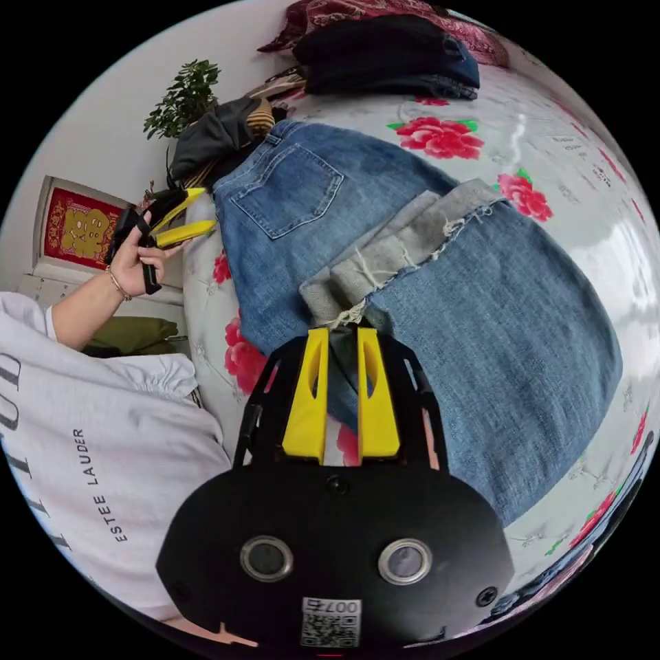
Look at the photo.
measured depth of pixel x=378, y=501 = 4 cm
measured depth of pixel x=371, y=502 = 4 cm
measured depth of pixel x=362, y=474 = 5 cm
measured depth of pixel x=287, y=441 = 6 cm
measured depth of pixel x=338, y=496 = 4 cm
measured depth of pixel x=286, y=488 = 4 cm
